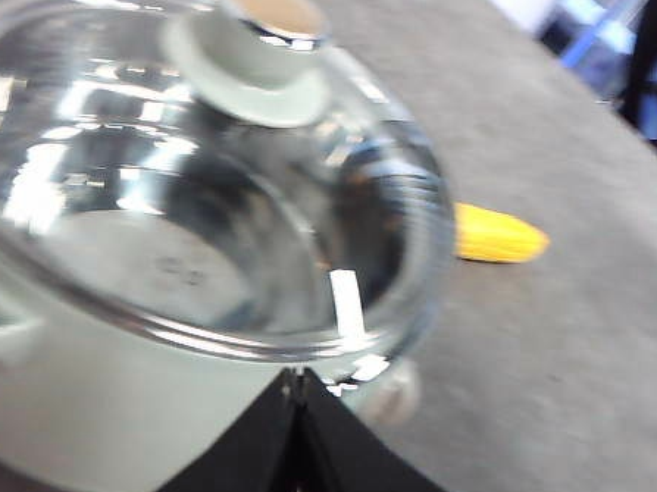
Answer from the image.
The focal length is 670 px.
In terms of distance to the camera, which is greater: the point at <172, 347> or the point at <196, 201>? The point at <196, 201>.
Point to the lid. <166, 153>
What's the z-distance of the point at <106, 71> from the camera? 33.9 cm.
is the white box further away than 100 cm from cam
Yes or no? Can't see any white box.
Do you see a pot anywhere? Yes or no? Yes.
